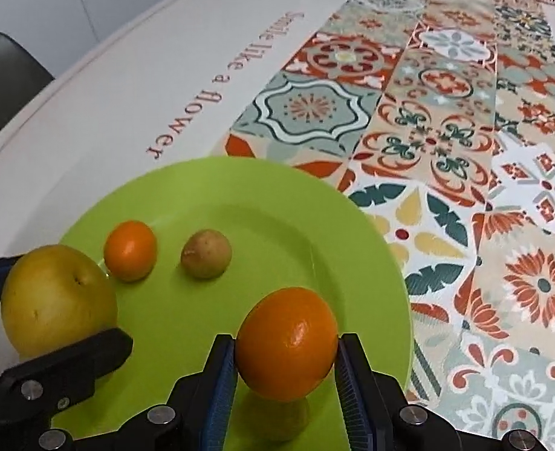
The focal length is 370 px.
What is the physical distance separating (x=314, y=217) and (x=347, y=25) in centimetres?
29.0

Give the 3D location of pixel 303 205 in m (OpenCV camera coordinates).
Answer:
(0.015, -0.012, 0.215)

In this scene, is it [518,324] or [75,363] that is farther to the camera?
[518,324]

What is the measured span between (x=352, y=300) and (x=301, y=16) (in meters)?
0.37

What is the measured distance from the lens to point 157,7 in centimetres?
48.9

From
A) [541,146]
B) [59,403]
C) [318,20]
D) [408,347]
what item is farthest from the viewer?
[318,20]

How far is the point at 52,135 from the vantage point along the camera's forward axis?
324mm

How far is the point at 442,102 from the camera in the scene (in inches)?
11.23

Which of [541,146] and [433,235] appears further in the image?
[541,146]

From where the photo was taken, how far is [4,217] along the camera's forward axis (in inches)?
10.55

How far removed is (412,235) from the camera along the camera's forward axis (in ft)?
0.71

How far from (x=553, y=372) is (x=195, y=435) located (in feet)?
0.65

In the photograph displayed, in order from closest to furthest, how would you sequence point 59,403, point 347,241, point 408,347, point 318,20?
point 59,403
point 408,347
point 347,241
point 318,20

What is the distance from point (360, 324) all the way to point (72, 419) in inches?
6.31

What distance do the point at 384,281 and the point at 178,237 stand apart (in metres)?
0.12

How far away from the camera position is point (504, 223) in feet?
0.70

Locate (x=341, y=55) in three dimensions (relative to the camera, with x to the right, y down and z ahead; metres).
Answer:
(0.063, -0.169, 0.340)

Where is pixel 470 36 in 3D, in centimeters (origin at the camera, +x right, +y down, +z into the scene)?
(22.4, -22.6, 35.7)

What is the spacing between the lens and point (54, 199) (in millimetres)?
270

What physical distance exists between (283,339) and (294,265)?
0.10 metres

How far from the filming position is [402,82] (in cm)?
30.7

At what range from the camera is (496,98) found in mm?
290
